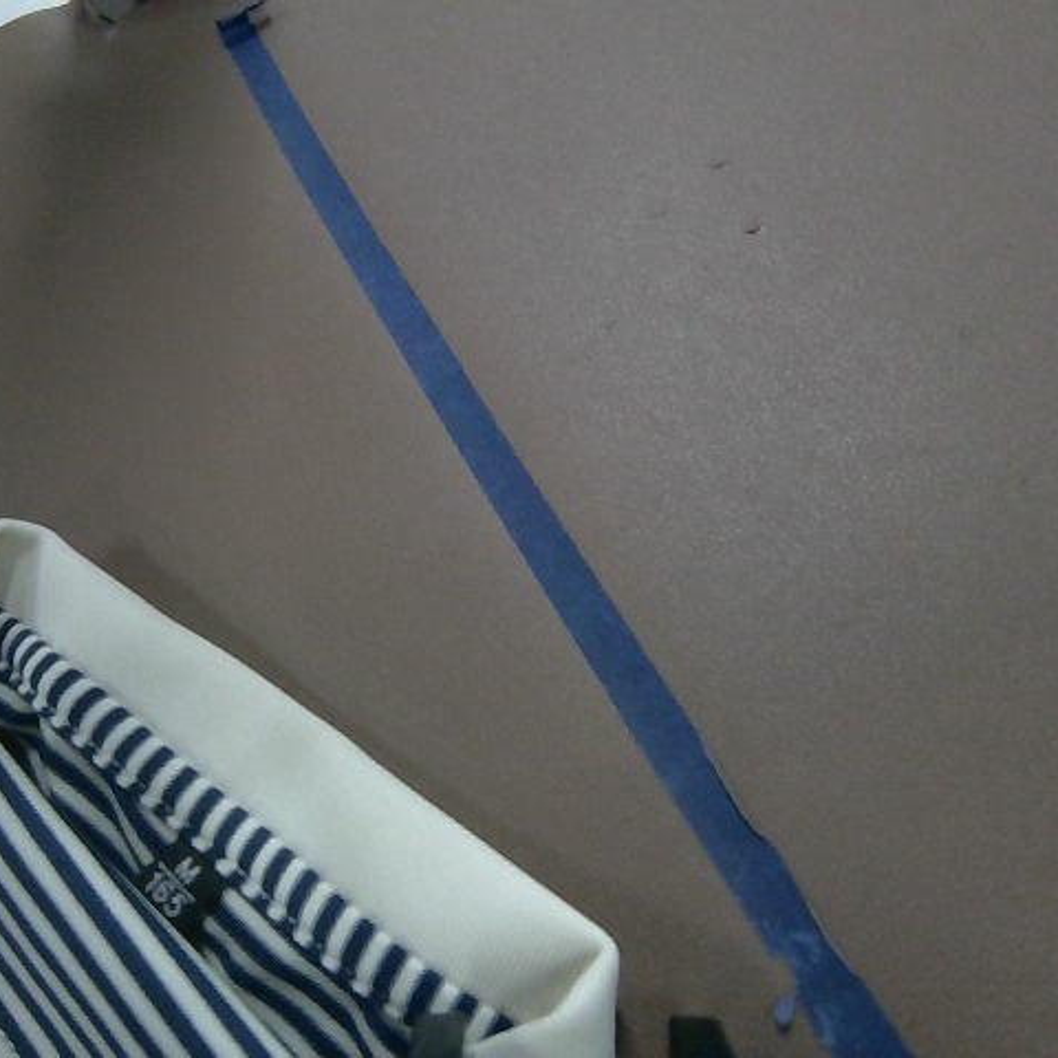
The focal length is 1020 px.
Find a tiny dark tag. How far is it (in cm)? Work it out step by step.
Position in the image: (181, 882)
Edges: (161, 913), (211, 867)
Span in pixels = √((211 − 161)² + (913 − 867)²) = 68 px
Actual span ≈ 1.2 cm
Depth = focal length × actual span / span in pixels = 1020 × 1.2 / 68 = 18.0 cm
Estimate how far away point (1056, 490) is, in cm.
18.1
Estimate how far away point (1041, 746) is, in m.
0.164
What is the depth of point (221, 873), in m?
0.180
